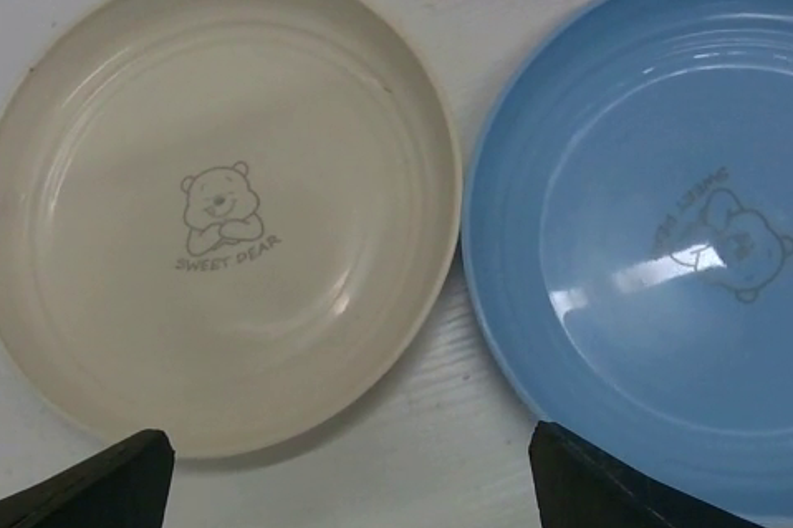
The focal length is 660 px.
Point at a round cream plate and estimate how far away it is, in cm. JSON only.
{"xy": [221, 186], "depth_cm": 27.5}
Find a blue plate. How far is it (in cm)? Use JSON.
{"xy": [679, 244], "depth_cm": 24.2}
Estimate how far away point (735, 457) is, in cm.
22.4
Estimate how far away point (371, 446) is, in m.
0.25
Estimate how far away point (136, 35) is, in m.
0.29
